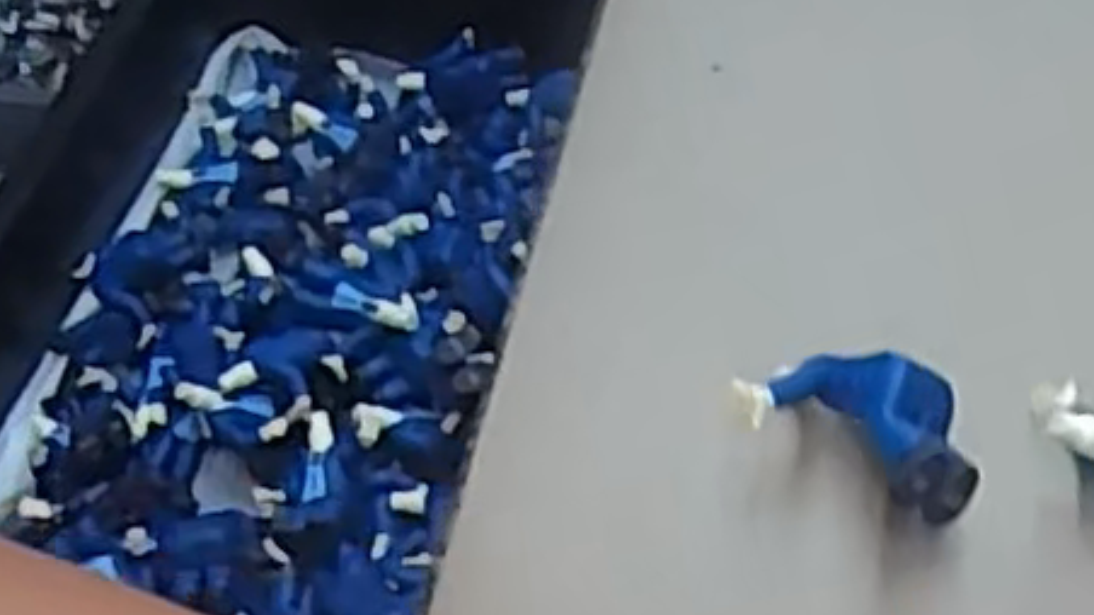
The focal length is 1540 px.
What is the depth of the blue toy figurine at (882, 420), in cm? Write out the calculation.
Edge pixels: (735, 380), (965, 509)
Actual size: about 6.3 cm
Apparent size = sqrt((965 - 735)^2 + (509 - 380)^2) = 264 px
Depth = focal length * actual size / apparent size = 1540 * 6.3 / 264 = 36.8 cm
